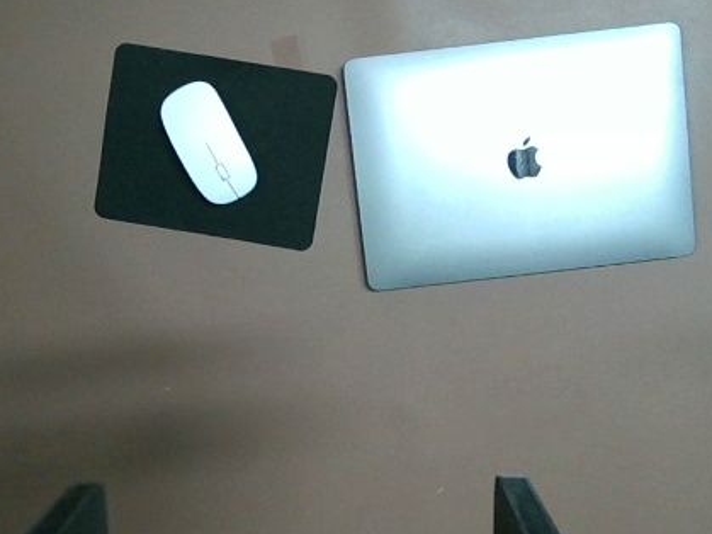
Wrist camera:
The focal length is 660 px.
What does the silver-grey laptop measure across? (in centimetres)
20.7
